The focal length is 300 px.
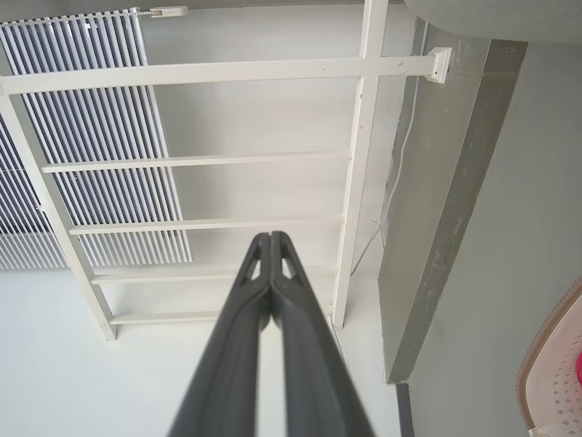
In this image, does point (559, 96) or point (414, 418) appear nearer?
point (559, 96)

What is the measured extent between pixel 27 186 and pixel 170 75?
0.76 m

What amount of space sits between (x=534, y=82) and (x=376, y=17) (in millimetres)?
314

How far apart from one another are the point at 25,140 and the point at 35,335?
0.83m

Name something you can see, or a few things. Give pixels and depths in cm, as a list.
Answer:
- laundry basket (559,364): 40.8 cm

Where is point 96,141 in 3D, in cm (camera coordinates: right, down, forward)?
(-53.9, -21.5, 77.0)

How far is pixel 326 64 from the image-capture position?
2.162 ft

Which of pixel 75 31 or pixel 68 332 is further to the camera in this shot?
pixel 68 332

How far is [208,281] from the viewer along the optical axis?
1.12 m

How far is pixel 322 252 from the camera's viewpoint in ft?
3.83

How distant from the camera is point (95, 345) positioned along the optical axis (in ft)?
3.46

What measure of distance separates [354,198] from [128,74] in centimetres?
63.0

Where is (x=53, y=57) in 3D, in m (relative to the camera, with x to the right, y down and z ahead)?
(-0.614, -0.419, 0.693)

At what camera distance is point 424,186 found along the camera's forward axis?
0.80m

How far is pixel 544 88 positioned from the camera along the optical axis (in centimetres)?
53.2

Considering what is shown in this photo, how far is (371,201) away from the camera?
1.11 metres

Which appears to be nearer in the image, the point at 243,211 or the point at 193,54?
the point at 193,54

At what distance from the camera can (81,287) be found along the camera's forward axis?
93.4 centimetres
